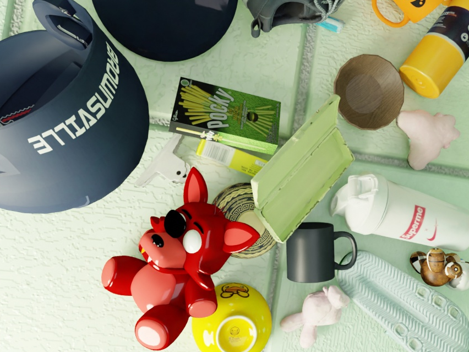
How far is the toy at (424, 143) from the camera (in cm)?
80.2
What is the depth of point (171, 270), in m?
0.605
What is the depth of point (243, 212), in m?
0.698
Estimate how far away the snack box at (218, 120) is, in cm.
71.4
